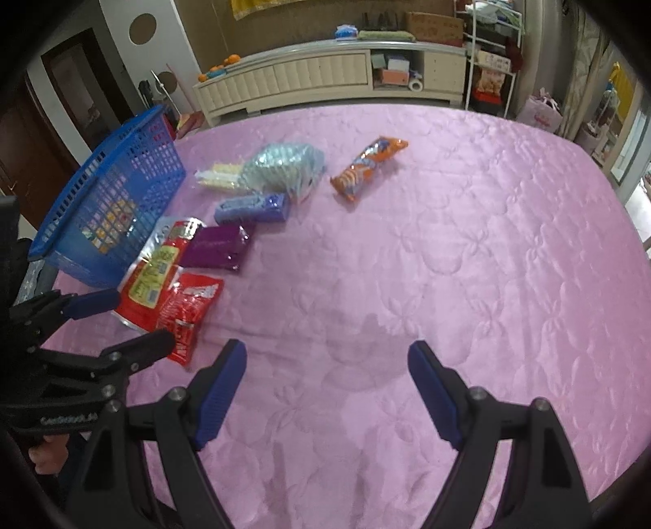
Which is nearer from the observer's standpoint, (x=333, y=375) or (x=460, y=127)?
(x=333, y=375)

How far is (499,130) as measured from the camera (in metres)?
0.29

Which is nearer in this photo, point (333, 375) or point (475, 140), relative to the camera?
point (333, 375)

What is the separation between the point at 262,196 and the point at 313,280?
10.6 centimetres

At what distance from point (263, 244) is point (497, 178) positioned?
0.927 feet

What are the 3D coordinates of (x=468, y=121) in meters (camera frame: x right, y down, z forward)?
(0.234, -0.255, 0.301)

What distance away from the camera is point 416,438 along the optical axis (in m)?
0.13

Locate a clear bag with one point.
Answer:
[285, 167]

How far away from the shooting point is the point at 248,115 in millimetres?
1345

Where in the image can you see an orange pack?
[366, 165]

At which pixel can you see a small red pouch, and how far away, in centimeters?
(189, 313), 19.5 centimeters

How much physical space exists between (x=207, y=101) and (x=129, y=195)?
61.73 inches

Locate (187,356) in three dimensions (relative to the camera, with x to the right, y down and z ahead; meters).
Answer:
(-0.117, 0.068, 0.179)

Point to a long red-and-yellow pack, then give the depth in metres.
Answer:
(157, 273), 0.224 metres

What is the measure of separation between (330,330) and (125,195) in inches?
10.82

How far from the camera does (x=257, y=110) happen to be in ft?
4.34

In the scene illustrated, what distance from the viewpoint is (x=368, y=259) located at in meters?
0.20

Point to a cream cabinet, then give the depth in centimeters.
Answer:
(326, 77), 111.2 centimeters

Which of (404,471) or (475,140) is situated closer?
(404,471)

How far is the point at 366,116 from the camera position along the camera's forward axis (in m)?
0.33

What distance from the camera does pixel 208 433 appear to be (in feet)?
0.21

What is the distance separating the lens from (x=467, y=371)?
0.15 m

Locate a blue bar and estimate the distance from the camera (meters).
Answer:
(252, 208), 0.230 meters
